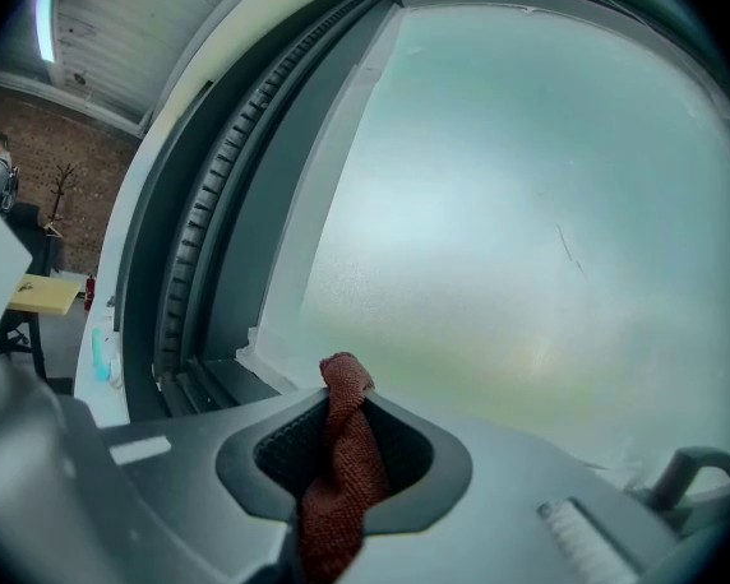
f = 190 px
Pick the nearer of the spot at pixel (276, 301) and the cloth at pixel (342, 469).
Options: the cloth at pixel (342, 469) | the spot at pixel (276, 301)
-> the cloth at pixel (342, 469)
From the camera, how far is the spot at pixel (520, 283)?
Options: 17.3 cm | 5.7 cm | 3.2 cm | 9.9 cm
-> 9.9 cm
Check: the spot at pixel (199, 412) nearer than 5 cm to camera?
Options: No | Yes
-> No
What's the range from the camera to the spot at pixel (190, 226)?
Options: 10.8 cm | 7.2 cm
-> 10.8 cm
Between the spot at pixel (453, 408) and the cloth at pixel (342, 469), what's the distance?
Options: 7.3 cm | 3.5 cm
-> 7.3 cm
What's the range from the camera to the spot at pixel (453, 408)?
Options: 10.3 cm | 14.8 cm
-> 10.3 cm
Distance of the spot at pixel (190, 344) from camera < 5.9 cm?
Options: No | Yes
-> No
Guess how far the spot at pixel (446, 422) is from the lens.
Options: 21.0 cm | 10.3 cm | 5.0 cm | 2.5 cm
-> 10.3 cm
